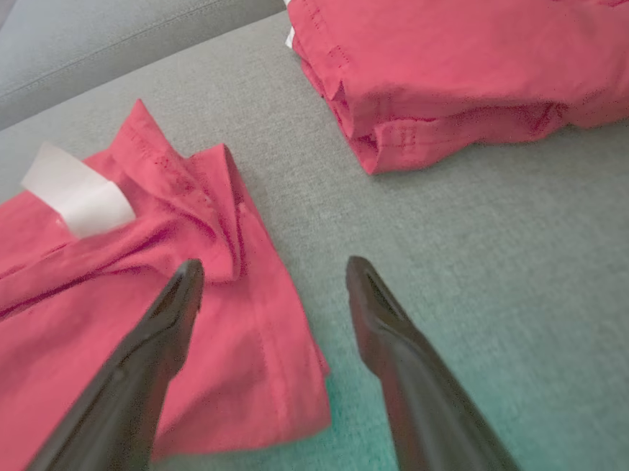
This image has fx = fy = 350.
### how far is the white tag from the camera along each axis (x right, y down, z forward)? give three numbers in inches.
-3.5, -1.0, 6.2

